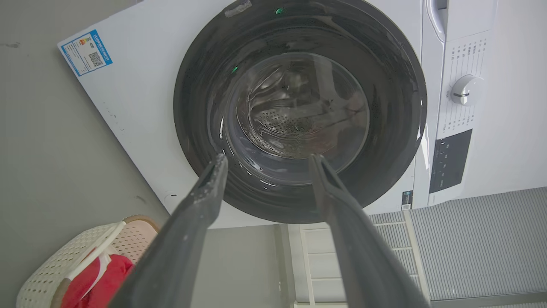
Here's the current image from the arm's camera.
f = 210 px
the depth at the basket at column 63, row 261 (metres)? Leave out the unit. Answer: 0.340
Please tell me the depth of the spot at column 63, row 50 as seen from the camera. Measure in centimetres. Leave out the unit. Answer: 46.9
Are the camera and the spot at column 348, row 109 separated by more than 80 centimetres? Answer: no
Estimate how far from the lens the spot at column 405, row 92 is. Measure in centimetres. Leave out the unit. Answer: 36.9
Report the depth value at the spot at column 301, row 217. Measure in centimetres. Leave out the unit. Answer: 53.3
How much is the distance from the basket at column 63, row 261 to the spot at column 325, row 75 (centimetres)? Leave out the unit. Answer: 58.8
